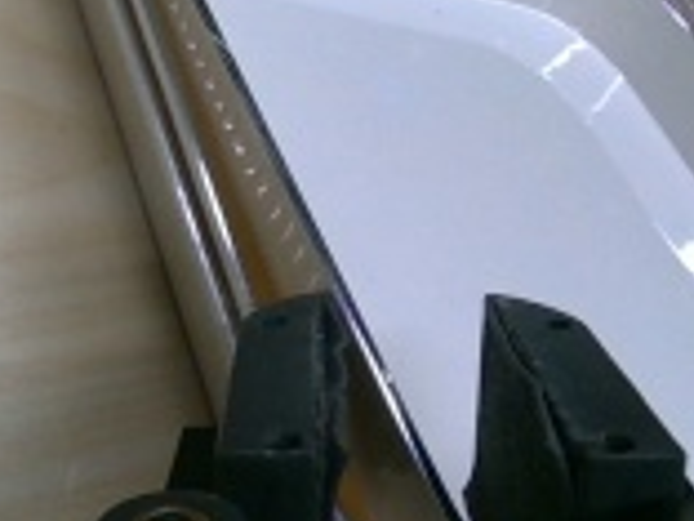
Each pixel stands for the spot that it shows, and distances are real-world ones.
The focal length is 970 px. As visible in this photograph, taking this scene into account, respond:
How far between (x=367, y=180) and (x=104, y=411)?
0.231 feet

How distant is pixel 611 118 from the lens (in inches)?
9.12

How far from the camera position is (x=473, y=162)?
0.20 metres

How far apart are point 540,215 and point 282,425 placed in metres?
0.14

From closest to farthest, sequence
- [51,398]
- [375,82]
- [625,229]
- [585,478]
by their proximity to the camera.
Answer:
[585,478] → [51,398] → [375,82] → [625,229]

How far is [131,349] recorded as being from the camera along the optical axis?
13.7cm

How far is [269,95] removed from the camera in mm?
177

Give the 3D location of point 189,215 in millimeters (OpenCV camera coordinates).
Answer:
(-20, -6, 123)

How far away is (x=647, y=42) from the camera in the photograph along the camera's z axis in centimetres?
23.4

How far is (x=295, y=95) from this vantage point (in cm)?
18.0

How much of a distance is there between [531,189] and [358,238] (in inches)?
2.04

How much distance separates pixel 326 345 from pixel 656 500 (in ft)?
0.11

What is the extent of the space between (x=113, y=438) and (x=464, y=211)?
0.290 ft

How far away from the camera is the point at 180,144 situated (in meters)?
0.12

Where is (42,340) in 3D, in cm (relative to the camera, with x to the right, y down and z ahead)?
(-4.2, 1.1, 13.0)

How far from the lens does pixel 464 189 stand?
0.632ft

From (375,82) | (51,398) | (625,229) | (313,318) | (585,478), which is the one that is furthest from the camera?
(625,229)

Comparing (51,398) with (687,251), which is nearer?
(51,398)

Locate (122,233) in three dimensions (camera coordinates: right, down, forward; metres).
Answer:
(-0.034, -0.004, 0.146)

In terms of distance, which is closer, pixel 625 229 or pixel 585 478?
pixel 585 478

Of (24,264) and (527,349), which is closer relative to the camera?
(527,349)

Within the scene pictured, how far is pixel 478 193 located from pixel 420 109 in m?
0.02

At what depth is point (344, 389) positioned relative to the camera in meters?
0.10
